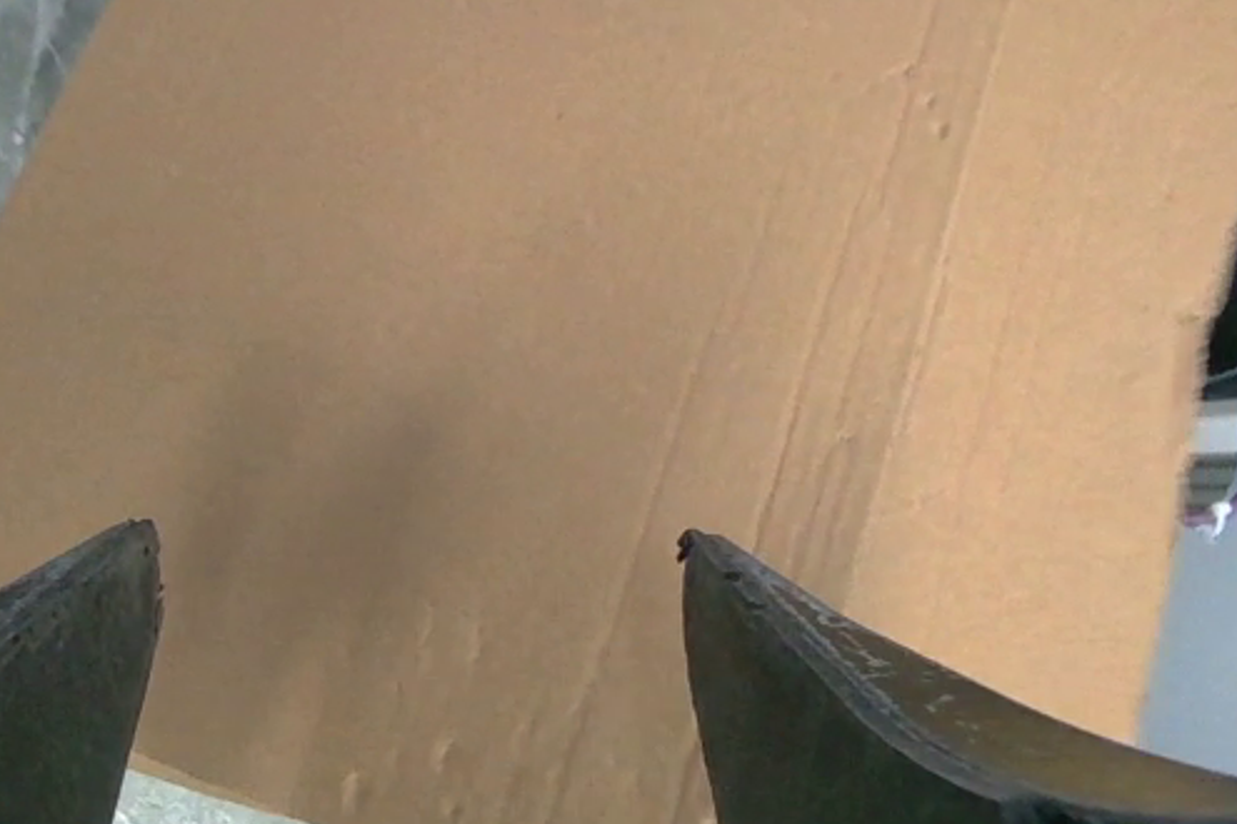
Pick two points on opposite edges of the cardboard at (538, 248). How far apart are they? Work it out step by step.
Real size ≈ 23.9 cm
Edge pixels: (76, 71), (1175, 492)
Size in pixels = √((1175 − 76)² + (492 − 71)²) = 1177 px
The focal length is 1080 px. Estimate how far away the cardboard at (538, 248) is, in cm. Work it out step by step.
Distance = focal length × real size / size in pixels = 1080 × 23.9 / 1177 = 21.9 cm
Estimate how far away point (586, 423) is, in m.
0.221
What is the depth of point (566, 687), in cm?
20.7
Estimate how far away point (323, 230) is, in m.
0.224
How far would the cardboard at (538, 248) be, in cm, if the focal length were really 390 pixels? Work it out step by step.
Distance = focal length × real size / size in pixels = 390 × 23.9 / 1177 = 7.9 cm
